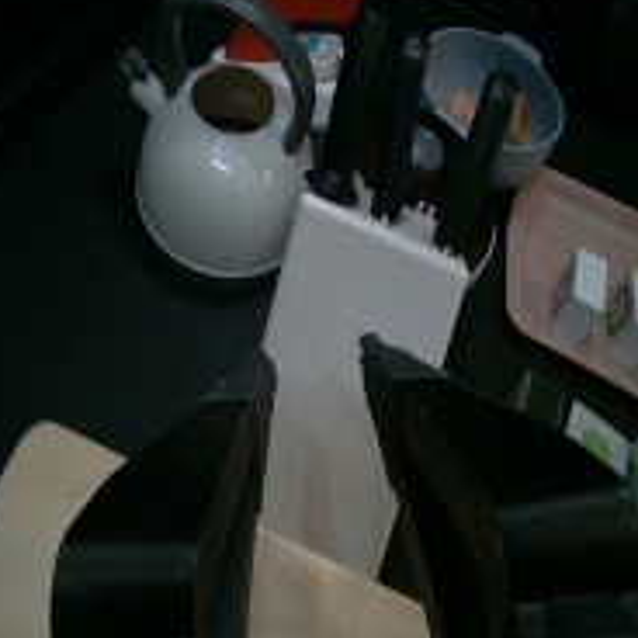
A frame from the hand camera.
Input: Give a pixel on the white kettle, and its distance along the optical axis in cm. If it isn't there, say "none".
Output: <213, 168>, 33.1 centimetres
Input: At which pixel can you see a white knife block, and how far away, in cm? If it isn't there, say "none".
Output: <390, 272>, 21.9 centimetres
